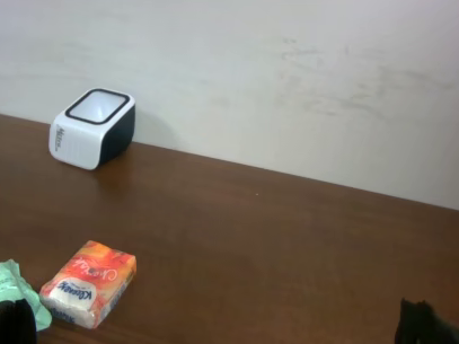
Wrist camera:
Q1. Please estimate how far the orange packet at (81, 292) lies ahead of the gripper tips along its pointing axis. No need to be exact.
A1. about 163 millimetres

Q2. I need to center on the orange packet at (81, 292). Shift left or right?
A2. left

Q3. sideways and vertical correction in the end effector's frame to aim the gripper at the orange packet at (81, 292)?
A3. left 102 millimetres / down 128 millimetres

